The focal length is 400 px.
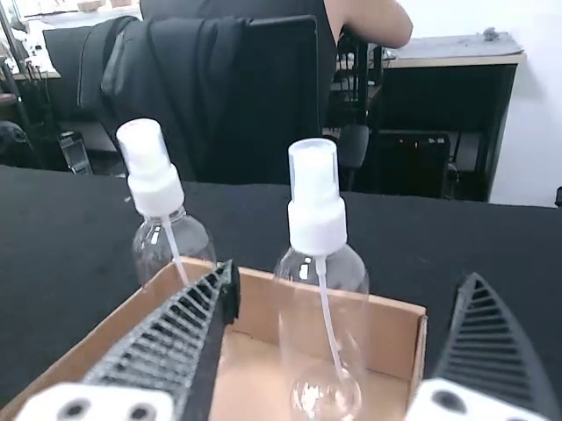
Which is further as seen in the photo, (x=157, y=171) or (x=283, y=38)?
(x=283, y=38)

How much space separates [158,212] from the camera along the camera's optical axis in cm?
18.3

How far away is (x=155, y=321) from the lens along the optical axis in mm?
102

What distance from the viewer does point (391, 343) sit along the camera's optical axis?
201 mm

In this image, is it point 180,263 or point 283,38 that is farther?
point 283,38

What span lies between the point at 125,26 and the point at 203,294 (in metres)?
0.58

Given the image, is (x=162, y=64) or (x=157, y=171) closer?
(x=157, y=171)

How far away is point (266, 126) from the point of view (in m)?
0.65

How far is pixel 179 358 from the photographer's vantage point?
0.09m

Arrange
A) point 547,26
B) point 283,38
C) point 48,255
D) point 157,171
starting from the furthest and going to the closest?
point 547,26
point 283,38
point 48,255
point 157,171

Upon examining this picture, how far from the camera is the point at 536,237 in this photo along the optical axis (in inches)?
11.96

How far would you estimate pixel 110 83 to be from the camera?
58.3cm

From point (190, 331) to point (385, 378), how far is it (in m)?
0.15

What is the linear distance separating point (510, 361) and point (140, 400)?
73 millimetres

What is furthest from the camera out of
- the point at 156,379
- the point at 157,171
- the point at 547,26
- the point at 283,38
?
the point at 547,26

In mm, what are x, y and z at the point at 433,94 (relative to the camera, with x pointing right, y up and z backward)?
(614, 434, -1553)

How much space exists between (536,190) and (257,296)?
5.596ft

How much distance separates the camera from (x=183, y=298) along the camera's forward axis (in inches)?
4.39

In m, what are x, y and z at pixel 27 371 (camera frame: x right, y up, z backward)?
(-0.144, -0.097, -0.231)

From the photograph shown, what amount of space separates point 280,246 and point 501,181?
1.64 metres

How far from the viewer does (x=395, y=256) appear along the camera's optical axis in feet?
0.98

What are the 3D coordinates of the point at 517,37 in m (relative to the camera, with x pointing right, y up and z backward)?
(0.904, 0.630, -1.485)

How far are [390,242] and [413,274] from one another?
40 millimetres
